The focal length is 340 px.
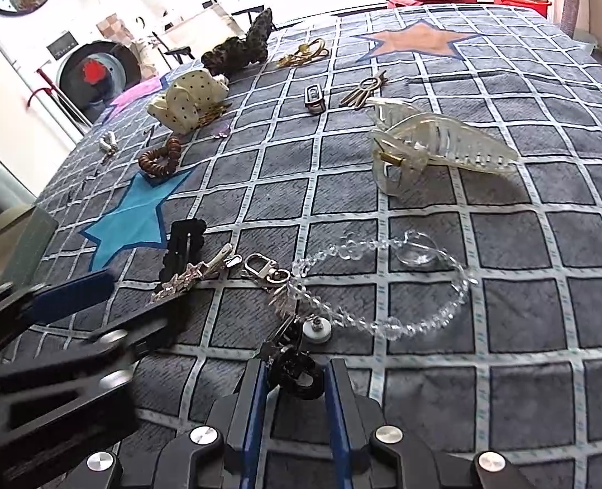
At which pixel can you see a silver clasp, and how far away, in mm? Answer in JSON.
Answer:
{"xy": [264, 267], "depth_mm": 175}

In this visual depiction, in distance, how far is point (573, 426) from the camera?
8.5cm

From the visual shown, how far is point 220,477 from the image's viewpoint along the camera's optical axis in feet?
0.199

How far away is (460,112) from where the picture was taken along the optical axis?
8.33 inches

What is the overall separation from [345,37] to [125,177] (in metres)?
0.302

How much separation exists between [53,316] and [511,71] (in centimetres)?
37.2

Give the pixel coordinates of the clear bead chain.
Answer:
[392,289]

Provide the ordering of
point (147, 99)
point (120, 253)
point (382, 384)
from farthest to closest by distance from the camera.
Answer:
point (147, 99), point (120, 253), point (382, 384)

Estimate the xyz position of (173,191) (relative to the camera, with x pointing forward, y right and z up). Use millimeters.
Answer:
(257, -100, 43)

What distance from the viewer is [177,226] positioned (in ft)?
0.668

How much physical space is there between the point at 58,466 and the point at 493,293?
0.171 metres

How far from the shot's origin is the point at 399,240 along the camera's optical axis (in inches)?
6.40

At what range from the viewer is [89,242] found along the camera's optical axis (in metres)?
0.267

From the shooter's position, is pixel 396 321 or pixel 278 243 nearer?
pixel 396 321

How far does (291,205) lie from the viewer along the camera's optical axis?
203 millimetres

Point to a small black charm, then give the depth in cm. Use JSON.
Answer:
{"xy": [297, 370], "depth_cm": 12.0}

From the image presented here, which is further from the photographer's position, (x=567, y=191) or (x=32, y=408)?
(x=567, y=191)

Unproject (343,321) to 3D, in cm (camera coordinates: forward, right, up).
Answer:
(14.6, 1.9, -3.3)

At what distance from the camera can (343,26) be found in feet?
1.327

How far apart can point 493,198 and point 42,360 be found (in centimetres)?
21.2
